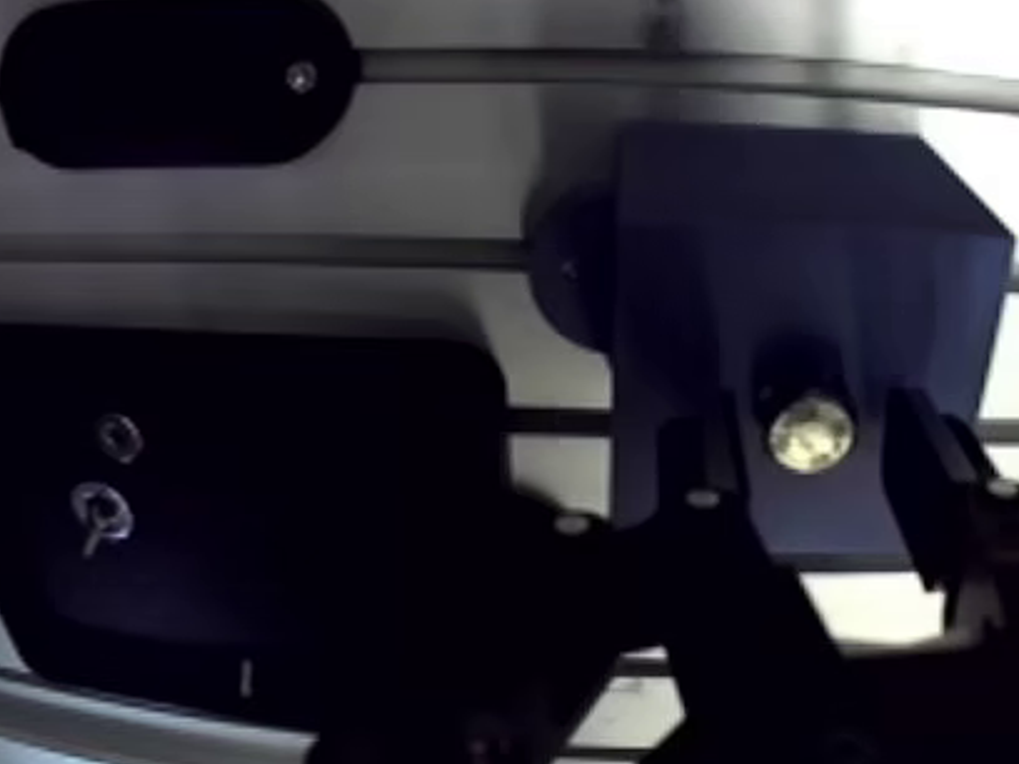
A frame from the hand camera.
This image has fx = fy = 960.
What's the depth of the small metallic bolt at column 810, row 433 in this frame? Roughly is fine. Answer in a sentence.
The z-distance from the camera to the small metallic bolt at column 810, row 433 is 7in.
